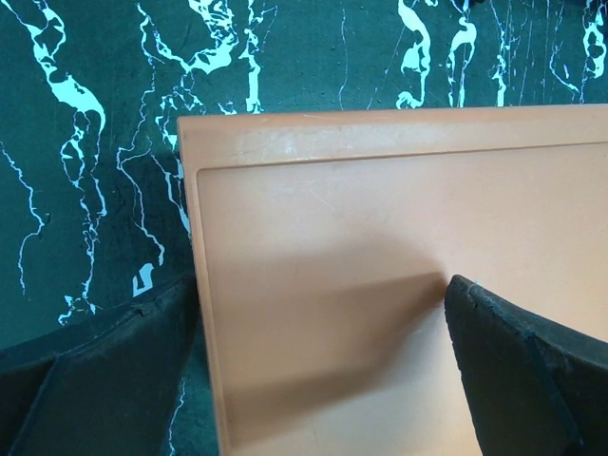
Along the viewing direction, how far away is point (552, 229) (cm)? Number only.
15.1
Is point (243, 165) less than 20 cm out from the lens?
Yep
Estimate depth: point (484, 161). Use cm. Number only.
14.0
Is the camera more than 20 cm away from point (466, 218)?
Nope
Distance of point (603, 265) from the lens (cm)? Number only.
15.9
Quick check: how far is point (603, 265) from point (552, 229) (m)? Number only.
0.032
